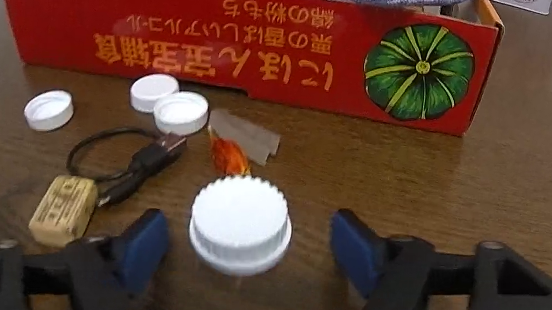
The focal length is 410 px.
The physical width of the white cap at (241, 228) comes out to 3.9 centimetres.
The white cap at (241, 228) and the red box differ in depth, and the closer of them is the white cap.
